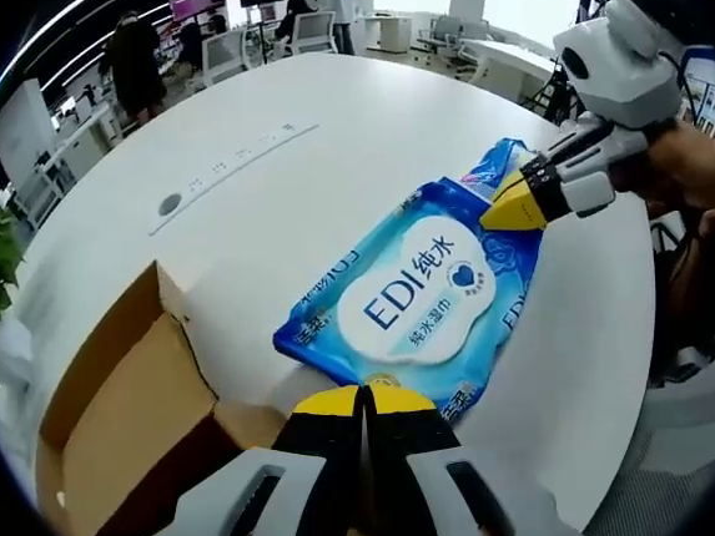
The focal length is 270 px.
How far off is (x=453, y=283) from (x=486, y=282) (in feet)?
0.079

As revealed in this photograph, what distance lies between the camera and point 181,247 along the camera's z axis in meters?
0.244

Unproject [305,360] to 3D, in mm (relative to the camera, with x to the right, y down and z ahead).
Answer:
(-28, 49, 131)

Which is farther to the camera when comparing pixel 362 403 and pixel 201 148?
pixel 201 148

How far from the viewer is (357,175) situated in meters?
0.289

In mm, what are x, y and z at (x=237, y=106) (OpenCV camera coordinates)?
(-264, -351, 453)

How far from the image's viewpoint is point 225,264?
9.01 inches

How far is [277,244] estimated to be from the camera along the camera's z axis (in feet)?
0.782

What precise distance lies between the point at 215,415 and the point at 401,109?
18.66 inches

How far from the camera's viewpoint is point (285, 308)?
0.204 metres

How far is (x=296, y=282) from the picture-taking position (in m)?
0.217

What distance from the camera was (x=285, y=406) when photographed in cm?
16.3

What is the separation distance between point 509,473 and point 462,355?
0.376 feet

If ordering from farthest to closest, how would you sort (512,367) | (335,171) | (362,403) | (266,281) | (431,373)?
(335,171) → (266,281) → (512,367) → (431,373) → (362,403)

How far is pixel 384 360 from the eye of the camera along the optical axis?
0.129 m

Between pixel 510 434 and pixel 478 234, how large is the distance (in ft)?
0.497

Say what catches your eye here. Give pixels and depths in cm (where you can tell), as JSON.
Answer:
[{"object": "open brown shoe box", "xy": [125, 426]}, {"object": "blue wet wipes pack", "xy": [422, 298], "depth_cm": 14.6}]

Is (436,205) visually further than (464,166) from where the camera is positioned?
No
